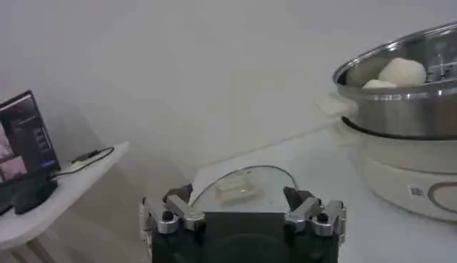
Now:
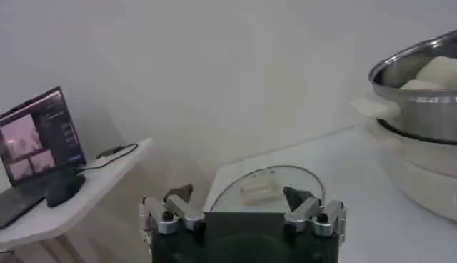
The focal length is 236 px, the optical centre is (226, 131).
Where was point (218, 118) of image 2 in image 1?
[197, 120]
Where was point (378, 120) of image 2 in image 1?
[342, 118]
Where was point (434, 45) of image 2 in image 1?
[391, 48]
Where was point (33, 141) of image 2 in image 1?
[3, 148]
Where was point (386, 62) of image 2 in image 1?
[350, 64]
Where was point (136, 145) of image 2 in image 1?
[112, 149]
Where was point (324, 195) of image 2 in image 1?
hidden
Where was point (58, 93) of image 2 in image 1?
[29, 97]
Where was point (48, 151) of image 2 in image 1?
[20, 157]
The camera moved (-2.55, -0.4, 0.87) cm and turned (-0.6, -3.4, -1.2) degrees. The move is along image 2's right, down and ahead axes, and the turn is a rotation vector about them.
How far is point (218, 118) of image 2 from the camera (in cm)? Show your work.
In image 1: (197, 120)
Lens distortion: small
Corrected for the turn = (197, 120) rotated by (0.6, 3.4, 1.2) degrees = (211, 117)
Parallax in x = 211 - 218 = -7 px, too small to triangulate
Depth by eye ≈ 78.0 cm
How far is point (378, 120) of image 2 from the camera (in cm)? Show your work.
In image 1: (342, 118)
Lens distortion: small
Corrected for the turn = (342, 118) rotated by (0.6, 3.4, 1.2) degrees = (360, 118)
Parallax in x = 360 - 378 = -18 px
Pixels from centre = 360 - 226 = 134 px
Depth = (focal length × move right - pixels from centre × move ahead) / parallax = (236 × (-2.55) - 134 × 0.87) / (-18) = (-601.8 - 116.58) / (-18) = -718.38 / (-18) = 39.9 cm
